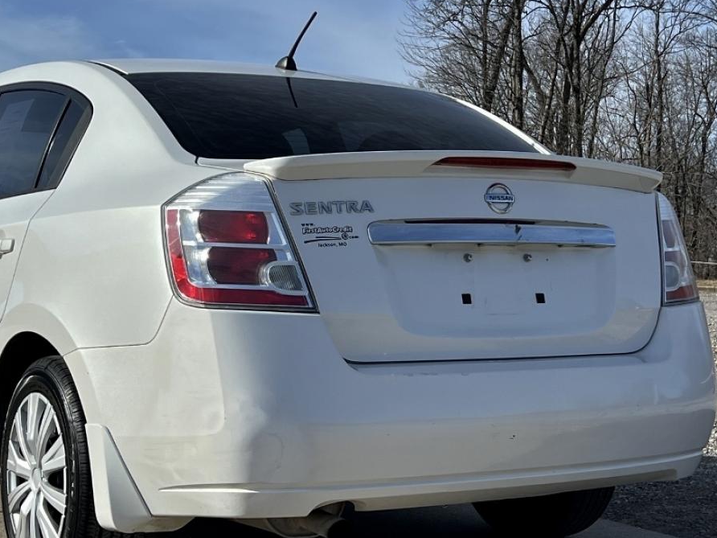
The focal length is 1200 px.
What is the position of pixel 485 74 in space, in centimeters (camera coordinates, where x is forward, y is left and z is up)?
(3222, -334, 516)

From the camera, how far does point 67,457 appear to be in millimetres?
3401

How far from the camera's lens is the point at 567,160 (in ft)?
11.5

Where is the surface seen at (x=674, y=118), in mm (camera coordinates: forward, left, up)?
(48966, -12610, 5993)

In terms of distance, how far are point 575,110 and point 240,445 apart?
32716 millimetres

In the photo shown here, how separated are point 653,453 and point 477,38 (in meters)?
28.8

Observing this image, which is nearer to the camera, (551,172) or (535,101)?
(551,172)

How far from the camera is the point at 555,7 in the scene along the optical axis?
32797 mm

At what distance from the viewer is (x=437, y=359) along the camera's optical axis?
126 inches

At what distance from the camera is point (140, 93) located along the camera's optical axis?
12.5ft

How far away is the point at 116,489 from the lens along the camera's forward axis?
317 centimetres

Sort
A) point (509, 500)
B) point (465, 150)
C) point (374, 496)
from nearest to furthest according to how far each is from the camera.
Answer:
point (374, 496) < point (465, 150) < point (509, 500)

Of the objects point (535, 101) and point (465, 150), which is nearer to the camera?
point (465, 150)

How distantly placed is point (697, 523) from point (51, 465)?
8.67 ft

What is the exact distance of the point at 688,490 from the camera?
17.8 feet

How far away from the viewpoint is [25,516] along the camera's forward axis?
3.66m

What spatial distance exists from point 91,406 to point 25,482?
0.58 metres

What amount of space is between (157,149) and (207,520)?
1854 mm

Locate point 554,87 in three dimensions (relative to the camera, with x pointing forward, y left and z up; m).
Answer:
(34.22, -5.48, 5.09)

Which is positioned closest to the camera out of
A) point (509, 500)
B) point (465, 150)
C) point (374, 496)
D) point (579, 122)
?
point (374, 496)

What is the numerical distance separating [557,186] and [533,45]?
3198 centimetres

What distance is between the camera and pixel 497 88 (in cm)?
3272

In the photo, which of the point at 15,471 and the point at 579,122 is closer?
the point at 15,471
